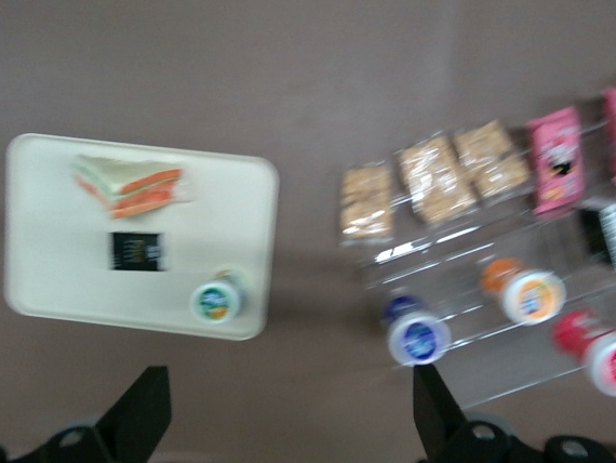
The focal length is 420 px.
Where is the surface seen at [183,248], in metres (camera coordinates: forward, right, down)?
(0.609, -0.180, 0.024)

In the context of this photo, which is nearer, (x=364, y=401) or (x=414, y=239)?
(x=414, y=239)

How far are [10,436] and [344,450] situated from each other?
520 mm

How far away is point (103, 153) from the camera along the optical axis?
23.09 inches

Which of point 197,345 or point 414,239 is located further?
point 197,345

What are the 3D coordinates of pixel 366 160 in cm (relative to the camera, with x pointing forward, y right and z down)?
(58.0, 8.3, -9.9)

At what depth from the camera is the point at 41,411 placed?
65.5cm

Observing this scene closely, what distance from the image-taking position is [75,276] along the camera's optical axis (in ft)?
2.032

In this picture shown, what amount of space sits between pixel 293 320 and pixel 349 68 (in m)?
0.367

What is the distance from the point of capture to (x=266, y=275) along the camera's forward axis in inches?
23.95

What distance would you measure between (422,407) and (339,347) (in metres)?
0.510

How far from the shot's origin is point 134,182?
518 mm

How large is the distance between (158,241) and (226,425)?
30.3 cm

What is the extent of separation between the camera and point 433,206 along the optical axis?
54.2 cm

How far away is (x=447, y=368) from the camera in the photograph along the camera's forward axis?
61.7cm

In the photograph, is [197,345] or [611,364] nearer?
[611,364]

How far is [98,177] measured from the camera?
52.0 centimetres

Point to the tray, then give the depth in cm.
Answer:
(45, 203), 60.6 cm
